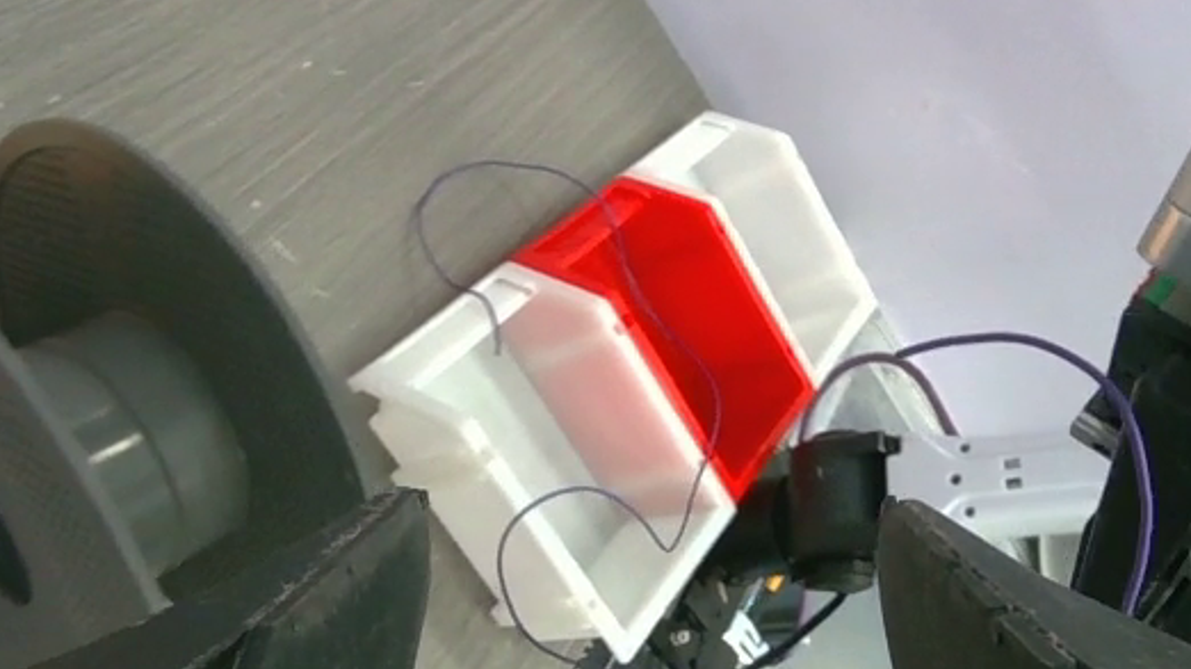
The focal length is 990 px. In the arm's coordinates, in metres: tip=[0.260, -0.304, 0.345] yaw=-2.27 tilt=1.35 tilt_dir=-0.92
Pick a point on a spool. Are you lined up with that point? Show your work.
Spool: at (92, 501)
Spot straight below the gripper: (34, 666)
Gap right in the picture ≈ -0.043 m (measured in the arm's xy plane; from this camera angle, the point appears right of the landing spot)
Gap up in the picture ≈ 0.016 m
Picture right, in the arm's axes = (cos(yaw), sin(yaw)) = (cos(-2.27), sin(-2.27)) = (-0.644, -0.765)
Picture up, in the arm's axes = (-sin(yaw), cos(yaw)) = (0.765, -0.644)
Move = gap right × picture right + gap up × picture up = -0.043 × (-0.644, -0.765) + 0.016 × (0.765, -0.644) = (0.040, 0.023) m
Goal = tip + move = (0.260, -0.304) + (0.040, 0.023) = (0.300, -0.281) m
Length of the move = √(0.040² + 0.023²) = 0.046 m
Lined up (within 0.02 m)? 0.046 ≥ 0.02, so no
